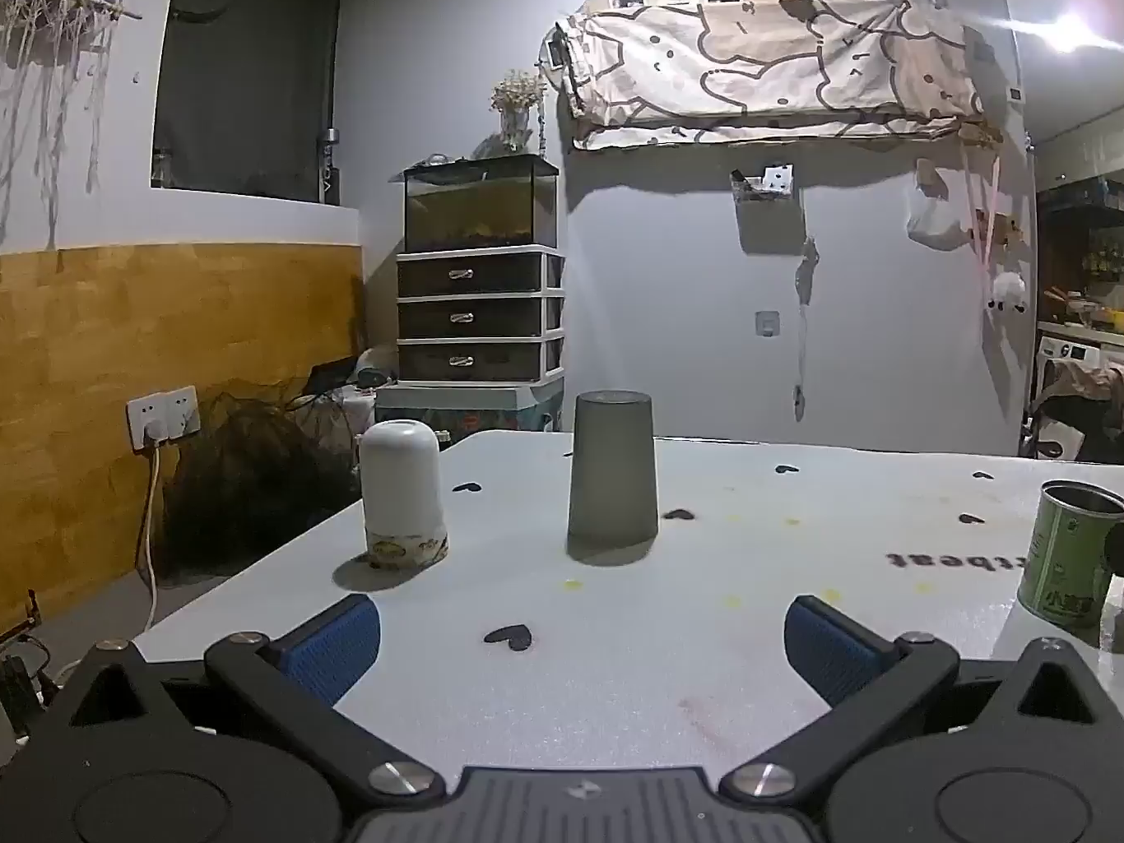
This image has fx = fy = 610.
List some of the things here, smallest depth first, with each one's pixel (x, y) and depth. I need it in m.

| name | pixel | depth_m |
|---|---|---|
| white bottle | [405, 529] | 0.424 |
| gray cup | [613, 505] | 0.474 |
| white power outlet | [175, 415] | 0.906 |
| white plastic bag | [934, 222] | 1.102 |
| glass fish tank | [508, 200] | 1.171 |
| flower vase | [515, 127] | 1.202 |
| white washing machine | [1089, 356] | 2.101 |

